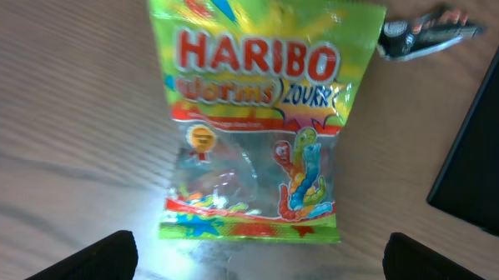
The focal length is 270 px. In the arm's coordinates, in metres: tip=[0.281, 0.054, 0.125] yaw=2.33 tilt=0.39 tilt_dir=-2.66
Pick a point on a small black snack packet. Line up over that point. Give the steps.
Small black snack packet: pixel (415, 37)
Spot straight below the gripper: (241, 187)
Gap right in the picture ≈ 0.129 m
Gap up in the picture ≈ 0.110 m
Picture right, in the arm's axes = (cos(yaw), sin(yaw)) = (cos(2.33), sin(2.33)) = (-0.688, 0.725)
Picture up, in the arm's axes = (-sin(yaw), cos(yaw)) = (-0.725, -0.688)
Move = gap right * picture right + gap up * picture up = 0.129 * (-0.688, 0.725) + 0.110 * (-0.725, -0.688) = (-0.169, 0.018) m
New position = tip + move = (0.281, 0.054) + (-0.169, 0.018) = (0.112, 0.072) m
Length of the move = sqrt((-0.169)^2 + 0.018^2) = 0.170 m
Lined up before moving (within 0.02 m)? 0.170 >= 0.02, so no
